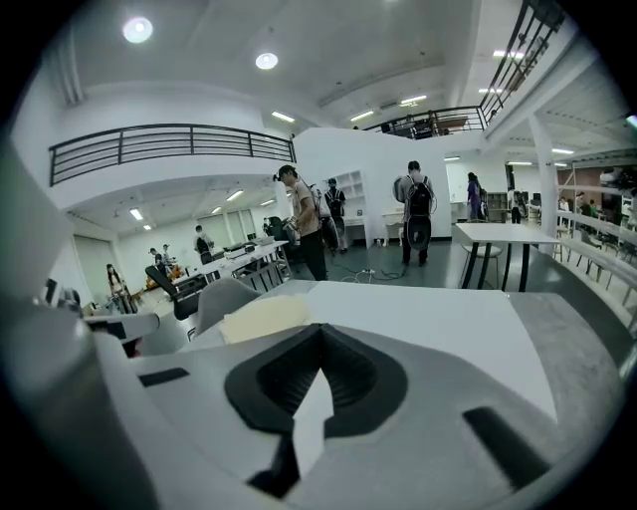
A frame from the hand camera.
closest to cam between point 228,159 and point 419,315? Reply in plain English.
That would be point 419,315.
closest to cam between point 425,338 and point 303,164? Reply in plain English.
That would be point 425,338.
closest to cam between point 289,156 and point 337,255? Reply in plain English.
That would be point 337,255.
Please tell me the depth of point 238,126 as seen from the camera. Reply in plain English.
Roughly 10.8 ft.
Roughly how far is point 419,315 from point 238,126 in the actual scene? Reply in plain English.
Approximately 17.8 ft.
